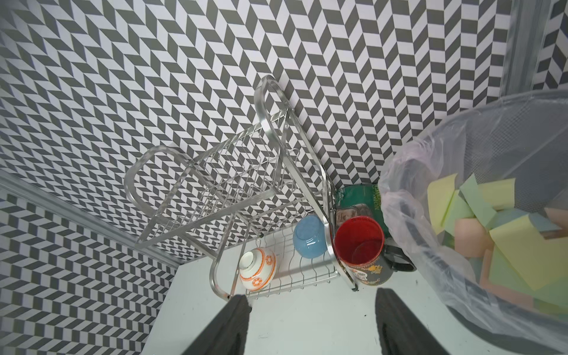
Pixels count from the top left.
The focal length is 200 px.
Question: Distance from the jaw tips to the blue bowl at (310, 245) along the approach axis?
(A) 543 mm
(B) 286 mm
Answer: B

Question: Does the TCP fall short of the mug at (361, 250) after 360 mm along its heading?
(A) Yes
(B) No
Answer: B

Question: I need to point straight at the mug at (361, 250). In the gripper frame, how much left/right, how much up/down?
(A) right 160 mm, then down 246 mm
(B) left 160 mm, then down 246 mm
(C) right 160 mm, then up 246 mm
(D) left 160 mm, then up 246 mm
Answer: A

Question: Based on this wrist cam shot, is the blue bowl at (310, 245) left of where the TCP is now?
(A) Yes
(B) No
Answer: B

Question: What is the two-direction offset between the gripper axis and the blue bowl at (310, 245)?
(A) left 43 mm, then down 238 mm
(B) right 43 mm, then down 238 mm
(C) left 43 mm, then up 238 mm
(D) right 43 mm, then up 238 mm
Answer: B

